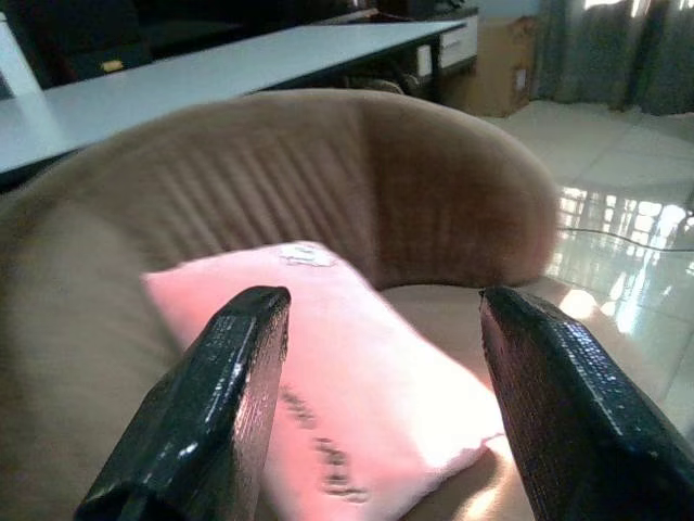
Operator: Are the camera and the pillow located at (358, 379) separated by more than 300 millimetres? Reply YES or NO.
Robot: YES.
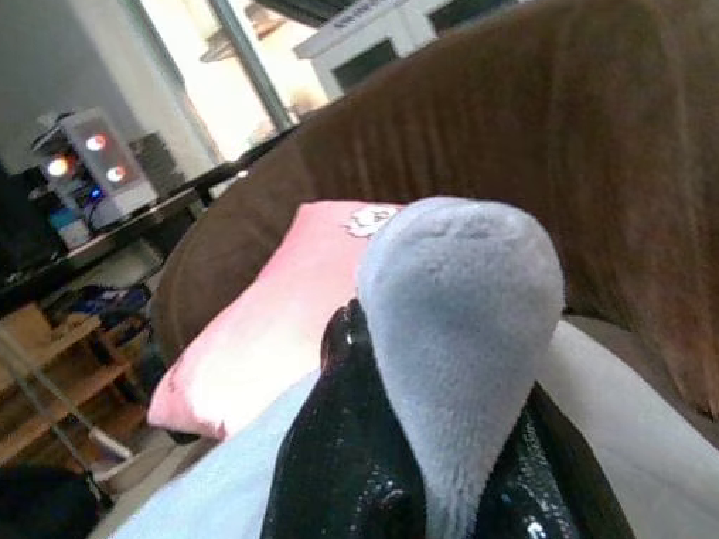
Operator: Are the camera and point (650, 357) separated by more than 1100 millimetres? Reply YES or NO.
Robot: NO.
